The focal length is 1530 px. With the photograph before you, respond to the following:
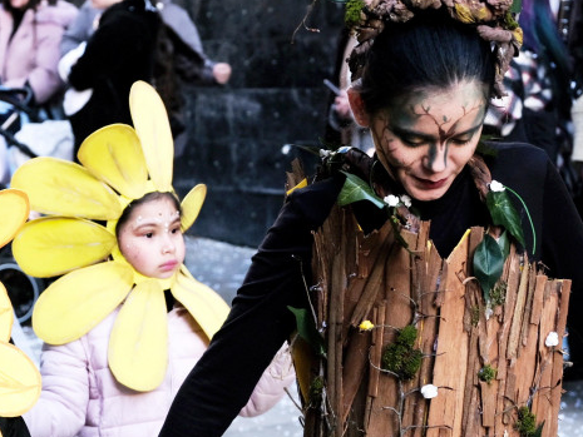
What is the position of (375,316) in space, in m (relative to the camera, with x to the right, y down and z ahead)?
(0.14, 0.17, 2.63)

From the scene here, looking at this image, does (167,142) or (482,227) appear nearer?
(482,227)

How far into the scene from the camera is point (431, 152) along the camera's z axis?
8.44 feet

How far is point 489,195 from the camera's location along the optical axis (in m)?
2.66

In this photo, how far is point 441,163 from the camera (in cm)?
257

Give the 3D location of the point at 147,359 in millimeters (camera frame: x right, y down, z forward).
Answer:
(-360, 355, 3852)

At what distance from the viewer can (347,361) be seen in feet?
8.79

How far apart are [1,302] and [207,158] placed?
329 inches

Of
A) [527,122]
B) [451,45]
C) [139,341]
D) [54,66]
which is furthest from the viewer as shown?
[54,66]

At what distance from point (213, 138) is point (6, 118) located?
3.01 meters

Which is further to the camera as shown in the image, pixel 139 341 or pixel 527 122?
pixel 527 122

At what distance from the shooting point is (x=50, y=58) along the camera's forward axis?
9147 millimetres

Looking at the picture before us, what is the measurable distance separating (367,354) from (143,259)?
140cm

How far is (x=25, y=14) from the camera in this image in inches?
375

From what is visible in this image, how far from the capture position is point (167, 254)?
3.96 meters

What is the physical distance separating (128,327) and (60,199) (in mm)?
381

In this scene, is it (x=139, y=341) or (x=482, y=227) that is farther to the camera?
(x=139, y=341)

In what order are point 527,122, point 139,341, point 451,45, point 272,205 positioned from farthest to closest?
1. point 272,205
2. point 527,122
3. point 139,341
4. point 451,45

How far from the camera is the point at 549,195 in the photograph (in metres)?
2.76

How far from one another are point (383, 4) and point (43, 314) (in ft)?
5.42

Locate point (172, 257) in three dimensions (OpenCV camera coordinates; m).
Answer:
(-0.31, 0.10, 3.97)

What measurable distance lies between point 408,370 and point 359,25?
59 cm

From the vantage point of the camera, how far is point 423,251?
102 inches
